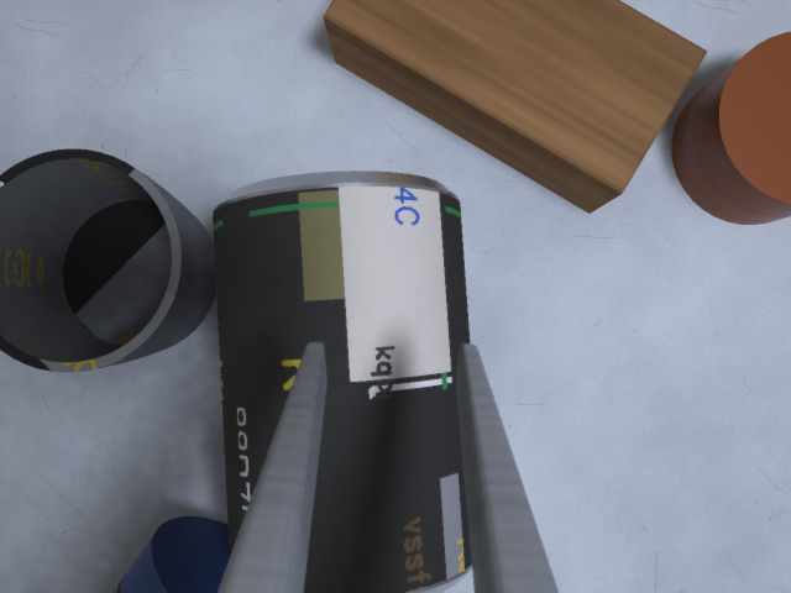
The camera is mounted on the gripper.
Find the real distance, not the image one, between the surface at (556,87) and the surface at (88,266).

approximately 17.2 centimetres

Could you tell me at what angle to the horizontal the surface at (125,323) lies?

approximately 0°

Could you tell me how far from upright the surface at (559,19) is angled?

approximately 90°

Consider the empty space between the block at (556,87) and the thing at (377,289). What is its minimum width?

approximately 2.8 centimetres

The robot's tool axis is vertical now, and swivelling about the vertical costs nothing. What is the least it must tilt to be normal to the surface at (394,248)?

approximately 27°

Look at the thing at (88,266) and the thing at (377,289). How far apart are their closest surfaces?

approximately 0.8 centimetres

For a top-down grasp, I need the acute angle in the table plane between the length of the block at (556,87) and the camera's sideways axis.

approximately 31°

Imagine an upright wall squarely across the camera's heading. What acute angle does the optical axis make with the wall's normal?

approximately 87°

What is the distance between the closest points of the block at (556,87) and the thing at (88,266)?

approximately 7.3 centimetres

